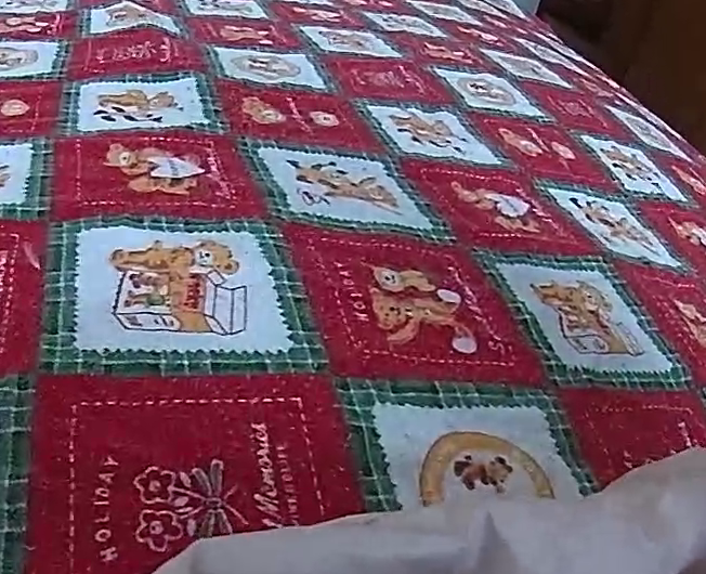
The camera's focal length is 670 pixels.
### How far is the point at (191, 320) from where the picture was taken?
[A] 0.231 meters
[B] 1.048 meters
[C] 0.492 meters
[A] 0.231 meters

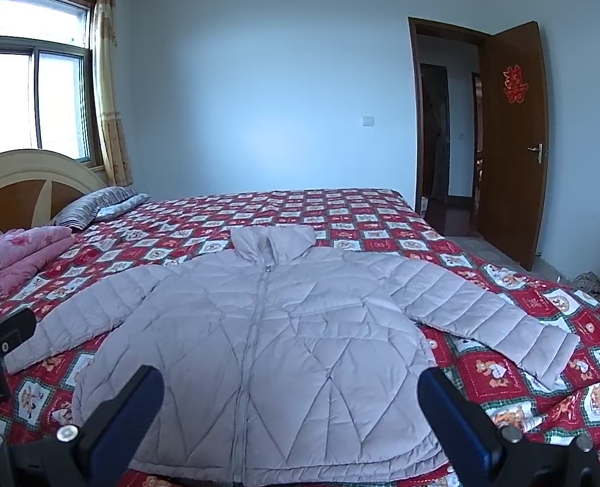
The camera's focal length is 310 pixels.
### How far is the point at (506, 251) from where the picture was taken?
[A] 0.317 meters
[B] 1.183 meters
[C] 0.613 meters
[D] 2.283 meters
[D] 2.283 meters

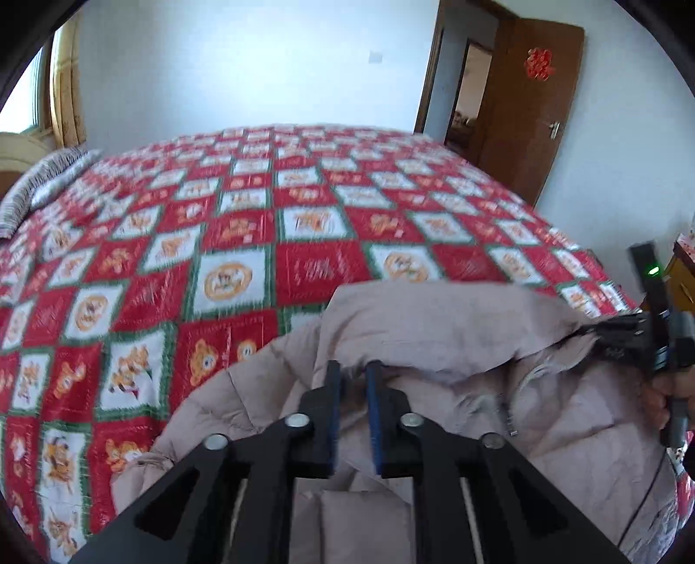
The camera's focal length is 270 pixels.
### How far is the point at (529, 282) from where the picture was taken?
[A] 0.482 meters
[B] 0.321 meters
[B] 0.321 meters

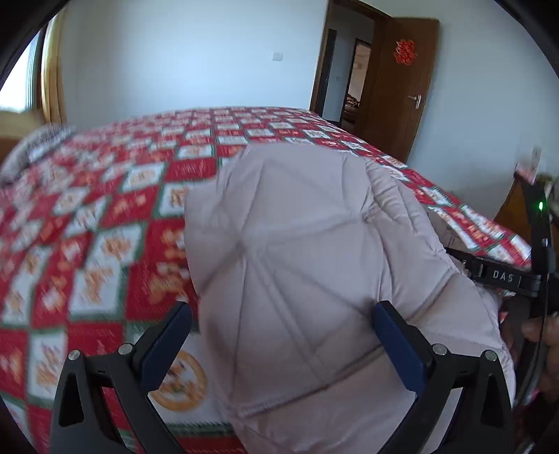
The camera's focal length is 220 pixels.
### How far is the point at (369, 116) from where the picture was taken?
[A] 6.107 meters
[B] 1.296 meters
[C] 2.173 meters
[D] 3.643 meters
[C] 2.173 meters

